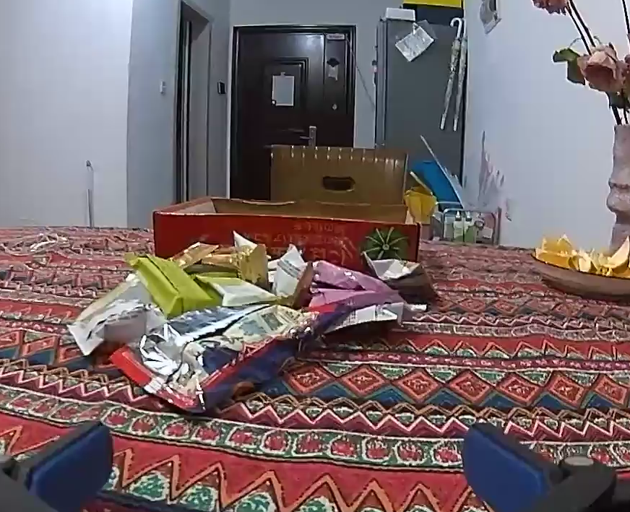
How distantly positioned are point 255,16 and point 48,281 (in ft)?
15.652

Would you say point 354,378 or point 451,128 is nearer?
point 354,378

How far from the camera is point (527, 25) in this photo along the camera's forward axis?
1.766 m

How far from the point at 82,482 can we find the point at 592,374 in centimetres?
35.8

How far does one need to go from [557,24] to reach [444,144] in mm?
1742

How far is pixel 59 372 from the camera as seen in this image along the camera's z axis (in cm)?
32.7

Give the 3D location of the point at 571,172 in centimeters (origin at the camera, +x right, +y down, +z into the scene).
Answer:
(72.7, -24.8, 139.5)

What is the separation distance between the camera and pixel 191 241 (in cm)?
63.6

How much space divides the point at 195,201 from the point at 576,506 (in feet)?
2.476

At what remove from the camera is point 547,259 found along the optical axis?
0.646 m

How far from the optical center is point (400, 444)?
26.2cm

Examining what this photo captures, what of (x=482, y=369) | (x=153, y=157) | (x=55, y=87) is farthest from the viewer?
(x=153, y=157)

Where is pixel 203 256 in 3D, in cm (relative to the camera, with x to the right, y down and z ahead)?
(-11.8, 0.0, 56.1)

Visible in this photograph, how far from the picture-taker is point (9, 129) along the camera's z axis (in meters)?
2.942

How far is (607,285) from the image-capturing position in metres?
0.550

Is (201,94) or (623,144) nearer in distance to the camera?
(623,144)

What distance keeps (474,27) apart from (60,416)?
303.7 centimetres

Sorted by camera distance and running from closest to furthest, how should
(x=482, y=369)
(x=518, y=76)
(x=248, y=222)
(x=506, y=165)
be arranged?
1. (x=482, y=369)
2. (x=248, y=222)
3. (x=518, y=76)
4. (x=506, y=165)

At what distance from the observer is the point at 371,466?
241mm

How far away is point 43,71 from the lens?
9.377 ft

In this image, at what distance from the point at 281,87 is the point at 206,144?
3.152ft

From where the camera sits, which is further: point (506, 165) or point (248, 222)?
point (506, 165)

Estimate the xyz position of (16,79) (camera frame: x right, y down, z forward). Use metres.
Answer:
(-1.848, -1.153, 2.880)
